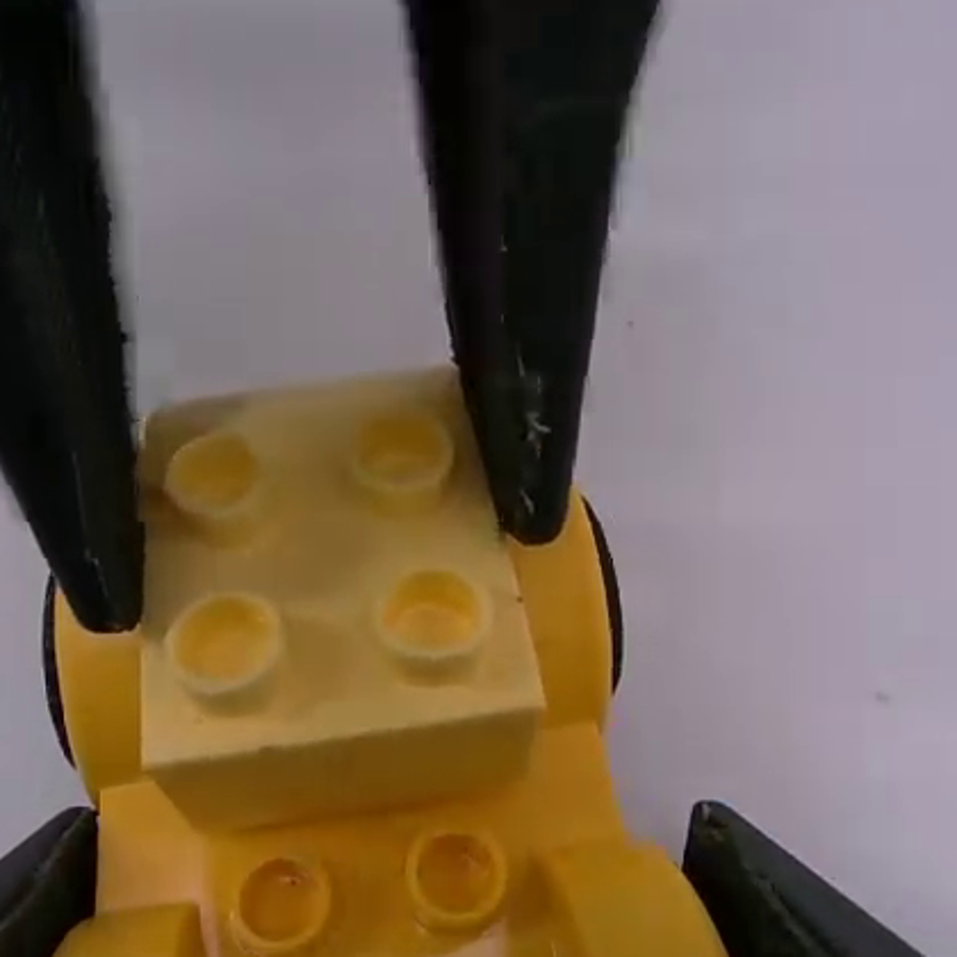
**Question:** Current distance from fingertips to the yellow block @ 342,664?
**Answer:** 32 millimeters

